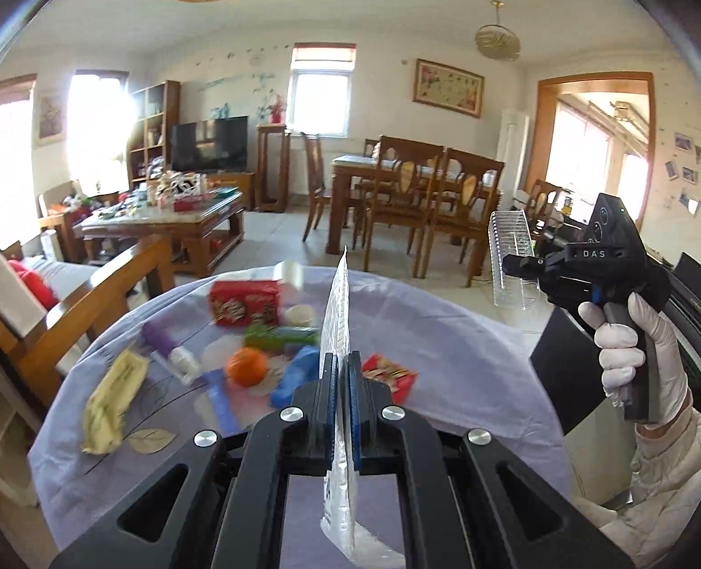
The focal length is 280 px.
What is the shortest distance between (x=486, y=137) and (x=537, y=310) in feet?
8.352

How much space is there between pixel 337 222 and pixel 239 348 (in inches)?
77.19

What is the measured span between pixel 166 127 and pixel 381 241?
337.9 centimetres

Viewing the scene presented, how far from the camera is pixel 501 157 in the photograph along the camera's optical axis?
296.2cm

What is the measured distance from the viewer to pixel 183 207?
164.5cm

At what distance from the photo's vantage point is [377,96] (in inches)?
116.16

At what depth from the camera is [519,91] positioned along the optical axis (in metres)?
2.633

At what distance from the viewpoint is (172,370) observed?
23.9cm

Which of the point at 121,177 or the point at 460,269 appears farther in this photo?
the point at 121,177

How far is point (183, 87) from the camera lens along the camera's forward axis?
2.740 metres

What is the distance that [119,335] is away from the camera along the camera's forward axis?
249mm

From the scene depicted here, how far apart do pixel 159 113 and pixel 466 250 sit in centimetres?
433.8

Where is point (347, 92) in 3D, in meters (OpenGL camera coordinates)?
(-0.019, 2.477, -2.962)

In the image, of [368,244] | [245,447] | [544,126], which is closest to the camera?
[245,447]

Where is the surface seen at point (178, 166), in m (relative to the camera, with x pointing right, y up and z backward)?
(-2.372, 1.671, -3.074)

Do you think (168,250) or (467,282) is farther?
(467,282)

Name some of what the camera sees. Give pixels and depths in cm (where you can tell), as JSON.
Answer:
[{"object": "blue packet", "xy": [295, 375], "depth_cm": 23.4}, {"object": "yellow pouch", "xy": [114, 397], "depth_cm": 16.7}, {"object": "green box", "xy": [282, 338], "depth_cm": 28.1}, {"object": "silver bubble mailer", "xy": [338, 326]}, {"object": "round table", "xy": [461, 352], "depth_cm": 30.9}, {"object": "red carton", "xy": [244, 302], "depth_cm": 30.4}]

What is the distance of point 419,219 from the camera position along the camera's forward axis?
192.4 centimetres
